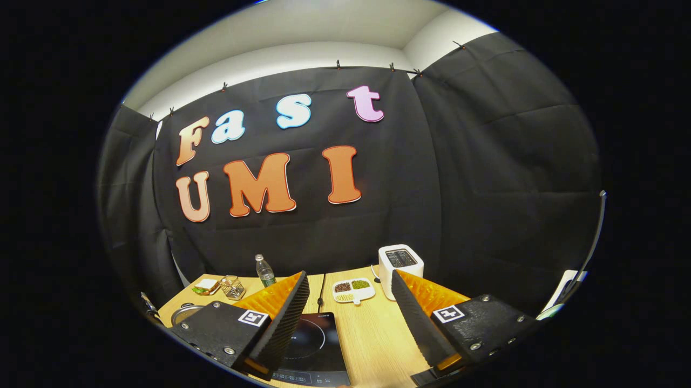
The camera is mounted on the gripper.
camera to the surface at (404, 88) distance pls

87.9 centimetres.

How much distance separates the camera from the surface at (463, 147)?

67.7 centimetres.

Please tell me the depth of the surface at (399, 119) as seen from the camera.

86.4 centimetres.

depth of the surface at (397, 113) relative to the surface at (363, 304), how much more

38.7 centimetres.

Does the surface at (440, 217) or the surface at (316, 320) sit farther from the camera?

The surface at (440, 217).

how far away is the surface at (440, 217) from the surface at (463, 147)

45.0 centimetres.

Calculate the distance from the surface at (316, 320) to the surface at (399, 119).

110.7 centimetres.

